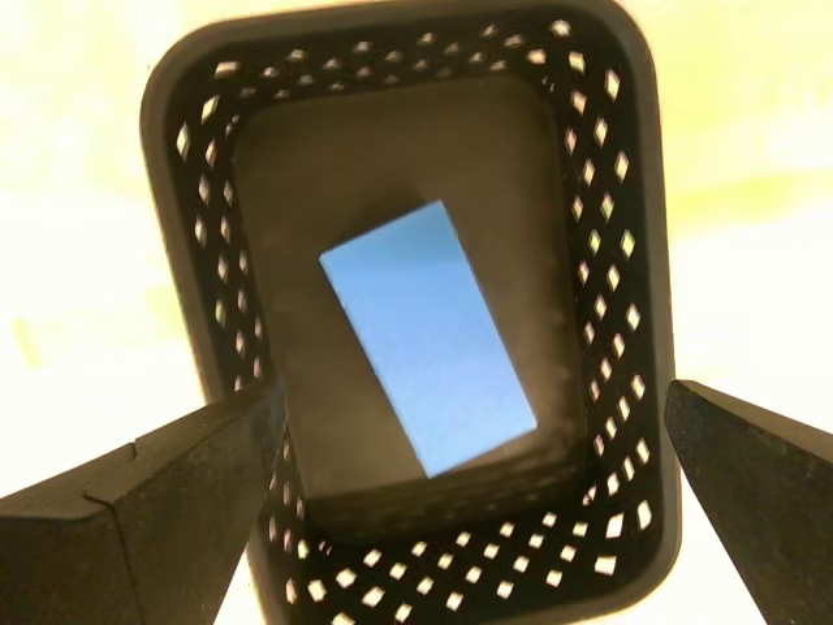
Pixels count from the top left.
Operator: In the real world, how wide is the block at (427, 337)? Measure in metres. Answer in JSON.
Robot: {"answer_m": 0.039}
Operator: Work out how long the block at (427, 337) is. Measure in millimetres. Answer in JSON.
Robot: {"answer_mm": 79}
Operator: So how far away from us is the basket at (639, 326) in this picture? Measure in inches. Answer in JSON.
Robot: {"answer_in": 6.4}
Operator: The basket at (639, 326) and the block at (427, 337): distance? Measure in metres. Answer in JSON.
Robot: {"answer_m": 0.068}
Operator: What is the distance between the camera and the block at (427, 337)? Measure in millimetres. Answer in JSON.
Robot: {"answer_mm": 158}
